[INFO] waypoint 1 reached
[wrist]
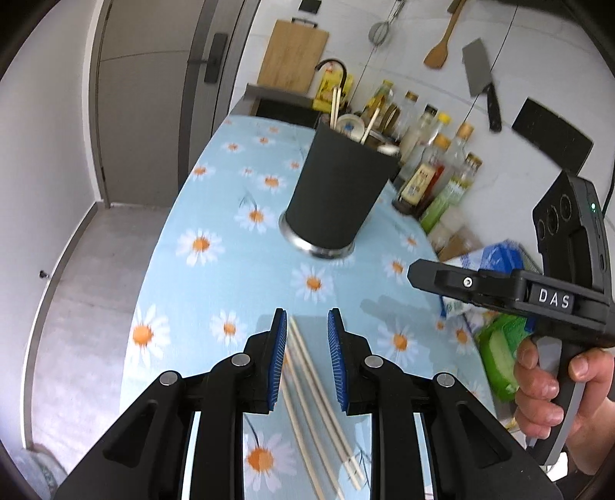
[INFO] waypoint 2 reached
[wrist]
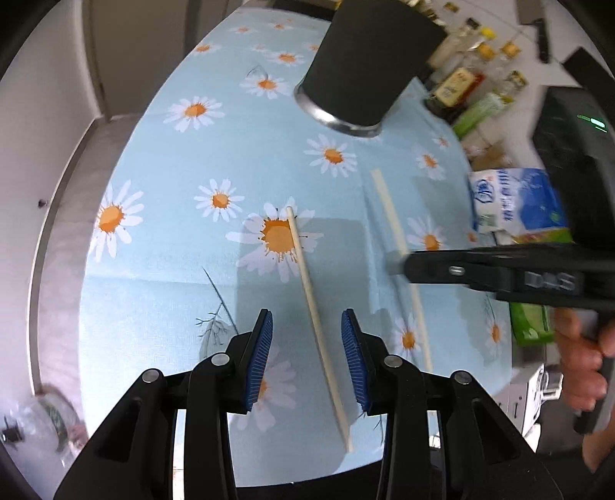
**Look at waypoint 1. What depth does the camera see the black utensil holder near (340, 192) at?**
258 mm

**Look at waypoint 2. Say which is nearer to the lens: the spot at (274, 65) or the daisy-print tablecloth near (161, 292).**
the daisy-print tablecloth near (161, 292)

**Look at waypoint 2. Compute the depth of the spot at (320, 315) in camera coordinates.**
161 mm

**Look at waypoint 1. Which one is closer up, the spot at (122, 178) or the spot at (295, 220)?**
the spot at (295, 220)

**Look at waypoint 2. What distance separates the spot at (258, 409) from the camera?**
128 mm

